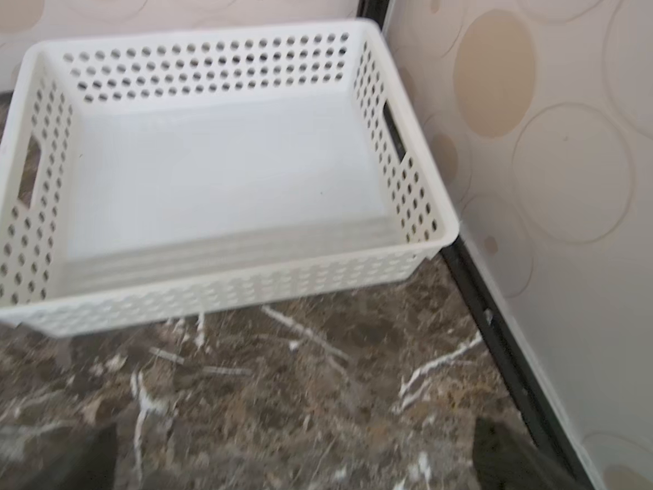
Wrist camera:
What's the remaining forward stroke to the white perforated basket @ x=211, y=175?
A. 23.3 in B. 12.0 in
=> B. 12.0 in
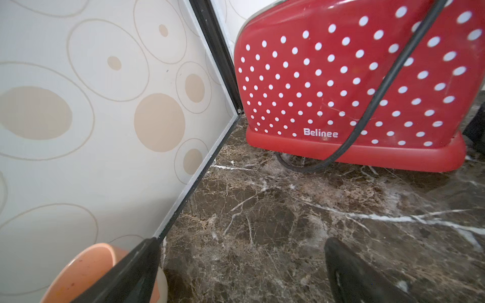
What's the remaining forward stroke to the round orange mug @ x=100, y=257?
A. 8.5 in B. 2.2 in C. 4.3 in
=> B. 2.2 in
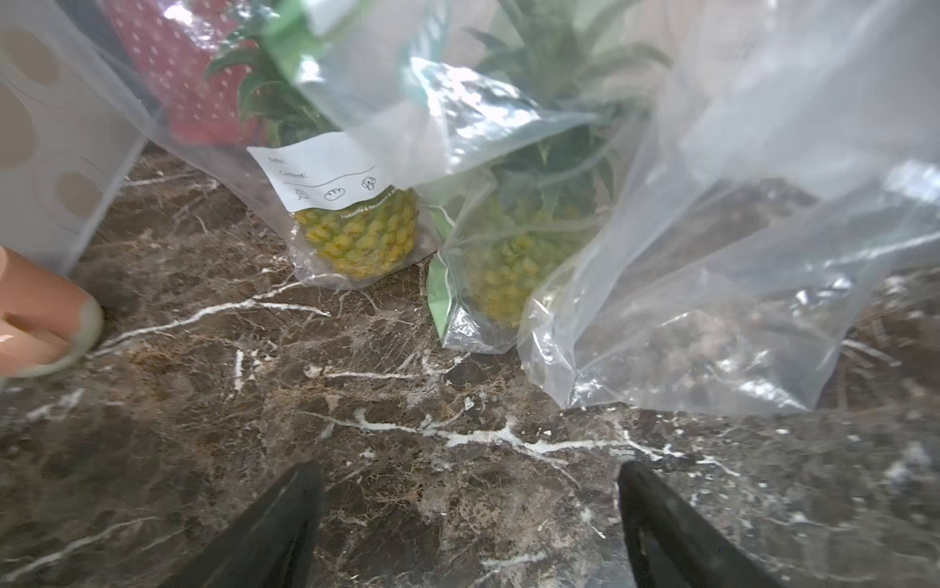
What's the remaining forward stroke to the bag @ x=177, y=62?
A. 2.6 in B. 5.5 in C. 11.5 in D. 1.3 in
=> B. 5.5 in
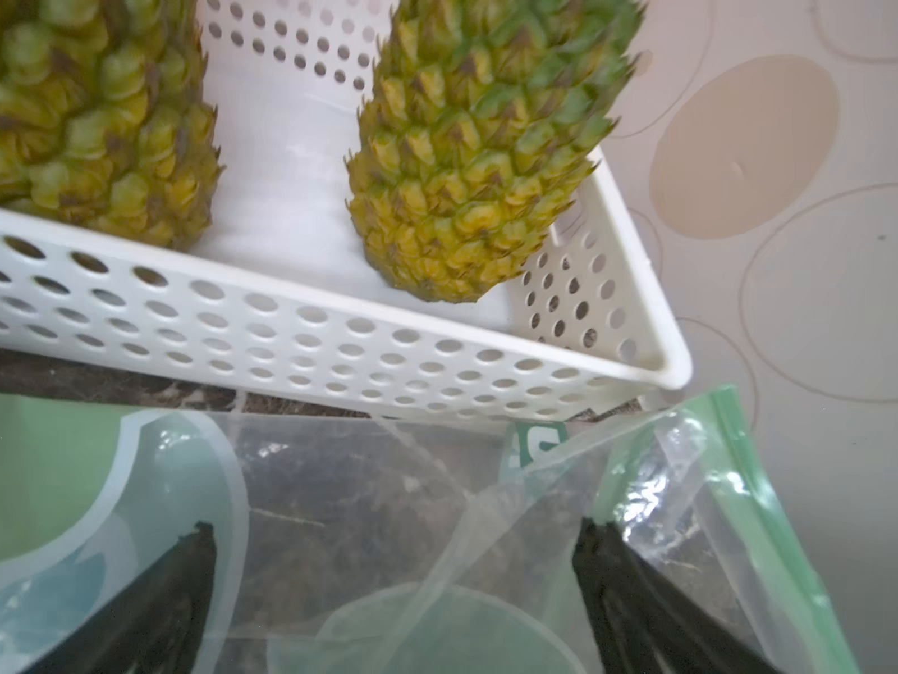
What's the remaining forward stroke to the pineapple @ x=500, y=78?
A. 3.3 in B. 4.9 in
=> A. 3.3 in
